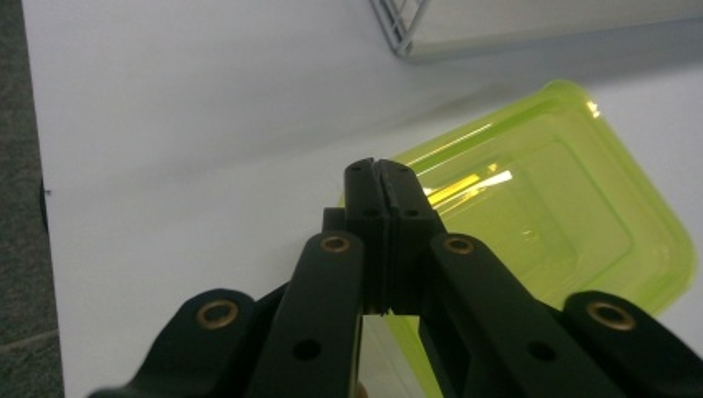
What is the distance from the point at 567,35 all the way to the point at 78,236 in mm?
332

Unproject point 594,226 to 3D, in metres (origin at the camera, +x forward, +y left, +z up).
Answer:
(0.218, -0.150, -0.017)

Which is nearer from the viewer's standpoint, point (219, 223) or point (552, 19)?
point (219, 223)

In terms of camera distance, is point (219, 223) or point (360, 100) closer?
point (219, 223)

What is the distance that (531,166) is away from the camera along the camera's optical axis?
22.2cm

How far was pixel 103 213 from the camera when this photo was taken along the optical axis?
0.525 ft

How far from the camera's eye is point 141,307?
0.152 meters

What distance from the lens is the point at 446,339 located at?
69 mm

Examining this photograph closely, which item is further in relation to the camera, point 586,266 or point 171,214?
point 586,266

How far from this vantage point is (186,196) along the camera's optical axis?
17.0 centimetres

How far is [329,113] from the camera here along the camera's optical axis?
20.1cm

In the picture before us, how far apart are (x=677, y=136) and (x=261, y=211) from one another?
0.296m

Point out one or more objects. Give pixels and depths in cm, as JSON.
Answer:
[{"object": "green lid", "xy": [547, 224], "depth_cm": 21.1}]

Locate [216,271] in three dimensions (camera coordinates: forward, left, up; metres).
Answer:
(0.163, 0.061, -0.033)

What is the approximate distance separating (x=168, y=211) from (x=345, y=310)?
137mm

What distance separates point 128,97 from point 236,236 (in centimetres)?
8.9

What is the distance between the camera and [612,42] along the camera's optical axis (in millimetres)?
275

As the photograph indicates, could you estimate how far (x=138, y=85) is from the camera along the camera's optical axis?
18.1cm
